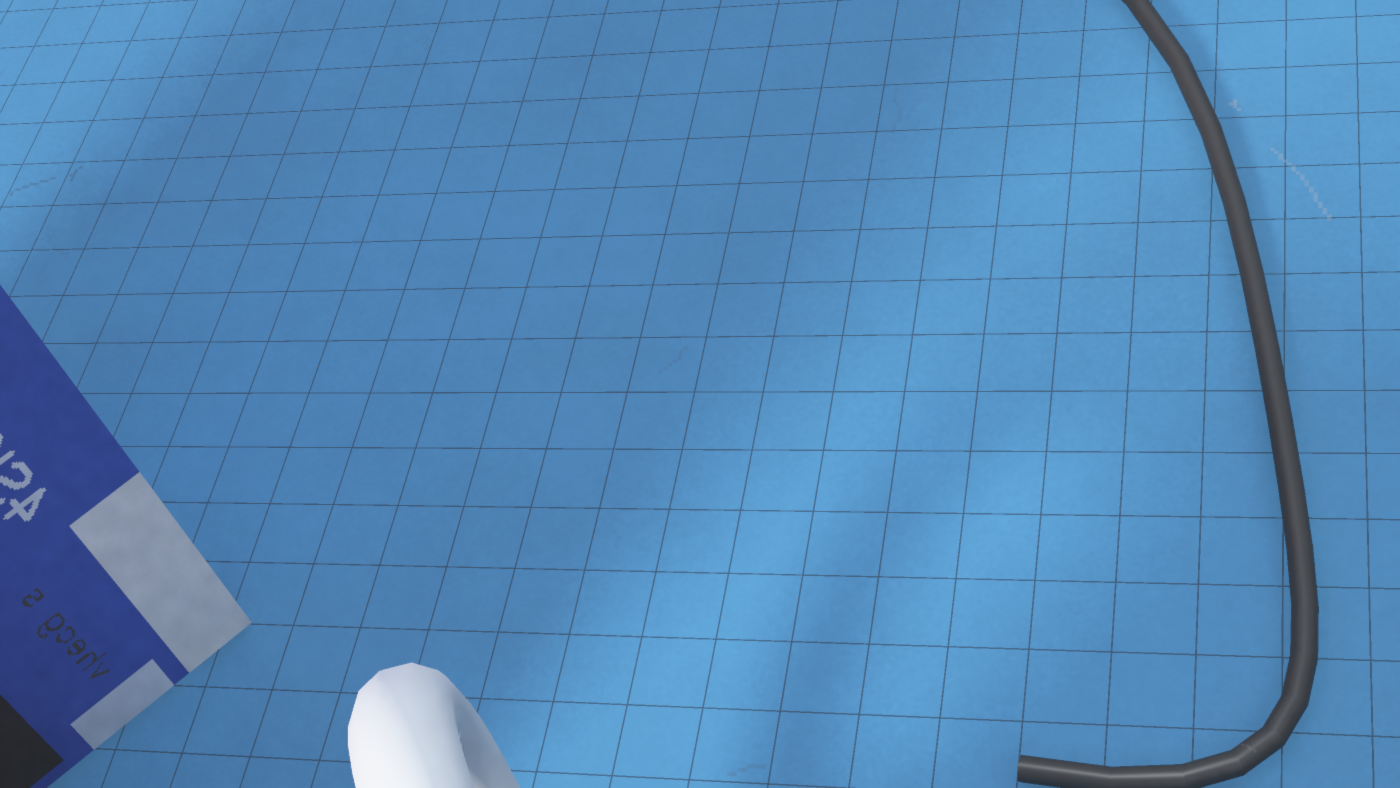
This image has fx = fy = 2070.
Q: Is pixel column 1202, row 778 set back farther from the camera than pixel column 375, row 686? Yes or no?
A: Yes.
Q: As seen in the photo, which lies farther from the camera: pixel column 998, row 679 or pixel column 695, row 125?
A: pixel column 695, row 125
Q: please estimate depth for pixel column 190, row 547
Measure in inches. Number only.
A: 10.3
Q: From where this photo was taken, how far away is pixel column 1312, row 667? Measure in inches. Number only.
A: 9.2
